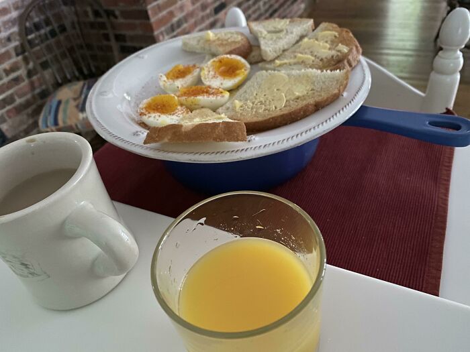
The slice of toast at pixel x=284, y=97 — how long is it?
A. 206 millimeters
B. 100 millimeters
C. 143 millimeters
D. 297 millimeters
C

For a two-finger grasp, how wide is the hard boiled egg half at pixel x=162, y=110?
A. 18 millimeters
B. 35 millimeters
B

Check the length of the bread crust at pixel x=197, y=133.
A. 46 millimeters
B. 90 millimeters
B

the depth at the bread crust at pixel x=197, y=133?
A. 697 millimeters
B. 994 millimeters
C. 489 millimeters
D. 1417 millimeters
C

Out of the hard boiled egg half at pixel x=162, y=110 and the blue pot at pixel x=244, y=171, which is closer in?
A. the blue pot
B. the hard boiled egg half
A

